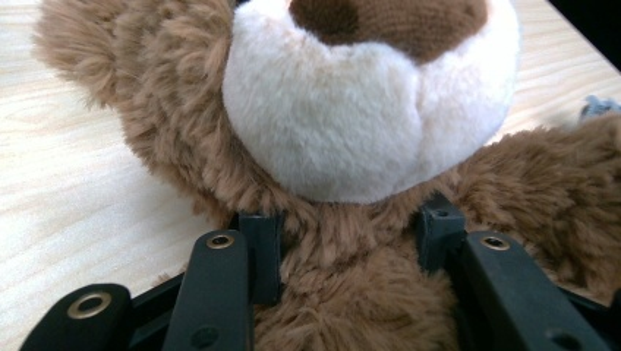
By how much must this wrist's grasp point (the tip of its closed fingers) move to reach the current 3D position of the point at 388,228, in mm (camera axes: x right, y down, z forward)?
(12, 7, -27)

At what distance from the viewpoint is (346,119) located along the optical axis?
66mm

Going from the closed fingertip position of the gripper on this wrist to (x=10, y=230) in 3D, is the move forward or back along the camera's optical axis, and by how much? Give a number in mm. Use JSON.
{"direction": "forward", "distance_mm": 23}

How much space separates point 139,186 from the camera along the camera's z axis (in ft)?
0.521

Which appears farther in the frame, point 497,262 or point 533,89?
point 533,89

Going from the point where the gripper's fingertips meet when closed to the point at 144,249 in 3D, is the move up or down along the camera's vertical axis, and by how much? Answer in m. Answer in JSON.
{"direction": "down", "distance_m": 0.027}

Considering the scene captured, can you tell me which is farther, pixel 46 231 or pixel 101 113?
pixel 101 113

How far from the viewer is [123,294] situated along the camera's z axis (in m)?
0.058

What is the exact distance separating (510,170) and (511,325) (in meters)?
0.070

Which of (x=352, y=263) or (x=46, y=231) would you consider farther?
(x=46, y=231)

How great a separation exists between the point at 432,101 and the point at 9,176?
184mm

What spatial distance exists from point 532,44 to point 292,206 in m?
0.355

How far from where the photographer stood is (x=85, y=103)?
0.172 metres

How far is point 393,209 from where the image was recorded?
0.281 ft

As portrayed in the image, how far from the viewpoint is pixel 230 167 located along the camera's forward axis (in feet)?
0.265

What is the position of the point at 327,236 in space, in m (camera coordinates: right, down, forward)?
(0.004, 0.016, 0.083)

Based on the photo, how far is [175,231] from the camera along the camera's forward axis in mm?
153

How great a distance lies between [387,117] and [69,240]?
150 mm

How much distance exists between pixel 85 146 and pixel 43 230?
0.146 ft

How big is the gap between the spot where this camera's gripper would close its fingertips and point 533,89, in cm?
26.6

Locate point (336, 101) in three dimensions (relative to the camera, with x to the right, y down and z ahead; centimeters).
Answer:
(0.5, -1.5, 6.5)

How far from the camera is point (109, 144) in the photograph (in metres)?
0.165

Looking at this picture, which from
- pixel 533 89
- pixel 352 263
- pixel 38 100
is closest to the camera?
pixel 352 263

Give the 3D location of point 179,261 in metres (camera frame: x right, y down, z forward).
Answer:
(-0.061, 0.040, 0.147)

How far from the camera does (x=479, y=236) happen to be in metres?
0.075

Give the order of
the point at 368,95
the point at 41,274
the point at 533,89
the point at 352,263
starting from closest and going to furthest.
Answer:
the point at 368,95 → the point at 352,263 → the point at 41,274 → the point at 533,89
